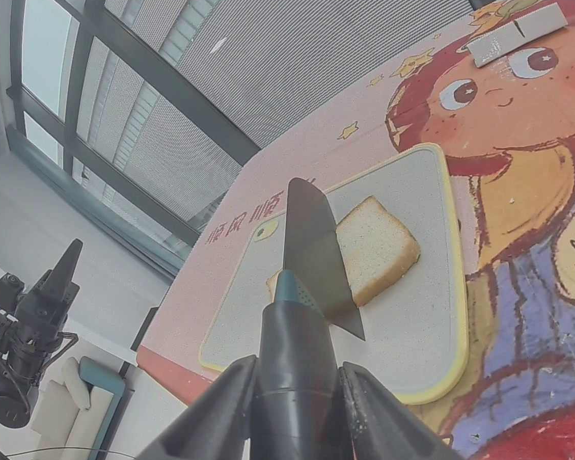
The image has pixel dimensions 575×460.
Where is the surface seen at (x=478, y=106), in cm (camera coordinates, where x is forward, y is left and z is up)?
(18.3, -16.5, 10.8)

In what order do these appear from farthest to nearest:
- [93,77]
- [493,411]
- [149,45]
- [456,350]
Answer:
[93,77]
[149,45]
[456,350]
[493,411]

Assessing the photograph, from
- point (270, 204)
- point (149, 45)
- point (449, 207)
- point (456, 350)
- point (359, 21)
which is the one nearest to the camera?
point (456, 350)

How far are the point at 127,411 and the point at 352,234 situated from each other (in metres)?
3.181

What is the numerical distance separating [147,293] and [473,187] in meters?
3.591

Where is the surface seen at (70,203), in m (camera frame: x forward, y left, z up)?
(2.536, 2.483, 0.302)

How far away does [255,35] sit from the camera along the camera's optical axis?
1134 mm

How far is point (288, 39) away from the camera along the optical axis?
111.5 centimetres

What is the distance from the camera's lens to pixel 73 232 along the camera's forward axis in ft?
8.511

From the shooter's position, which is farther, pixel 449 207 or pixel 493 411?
pixel 449 207

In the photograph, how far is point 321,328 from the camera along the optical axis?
0.085 meters

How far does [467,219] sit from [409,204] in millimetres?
47

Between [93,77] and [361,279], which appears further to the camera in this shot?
[93,77]

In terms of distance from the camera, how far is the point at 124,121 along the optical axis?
5.749 ft

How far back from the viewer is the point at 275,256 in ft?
0.903

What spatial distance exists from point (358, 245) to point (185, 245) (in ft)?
10.225

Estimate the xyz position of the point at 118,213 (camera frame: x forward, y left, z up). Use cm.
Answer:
(294.5, 207.6, 19.6)

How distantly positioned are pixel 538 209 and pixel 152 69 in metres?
1.743

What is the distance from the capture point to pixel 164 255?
10.052 feet

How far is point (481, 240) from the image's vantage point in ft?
0.402

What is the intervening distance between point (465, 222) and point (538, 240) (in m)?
0.044

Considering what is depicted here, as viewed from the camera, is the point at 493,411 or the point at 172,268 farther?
the point at 172,268

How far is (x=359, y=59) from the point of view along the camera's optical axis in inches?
43.12
